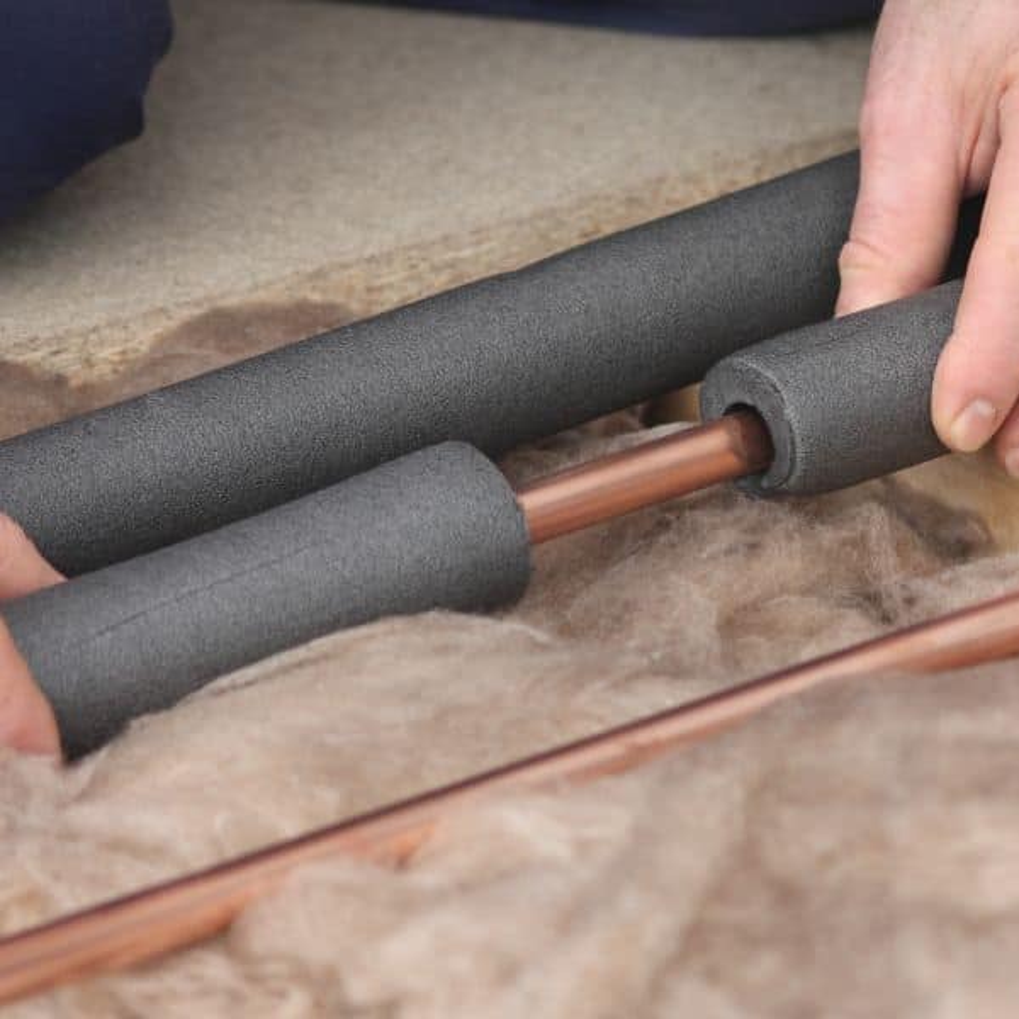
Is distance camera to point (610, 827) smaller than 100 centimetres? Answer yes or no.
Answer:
Yes.
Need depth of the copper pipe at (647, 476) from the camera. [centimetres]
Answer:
Approximately 64.3 centimetres.
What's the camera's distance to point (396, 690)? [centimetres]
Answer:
Approximately 57.7 centimetres.
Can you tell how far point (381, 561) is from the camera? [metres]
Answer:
Approximately 0.602 metres.
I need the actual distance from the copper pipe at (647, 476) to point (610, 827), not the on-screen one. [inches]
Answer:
Approximately 5.2 inches.
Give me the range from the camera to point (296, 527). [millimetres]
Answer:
Approximately 605 millimetres.
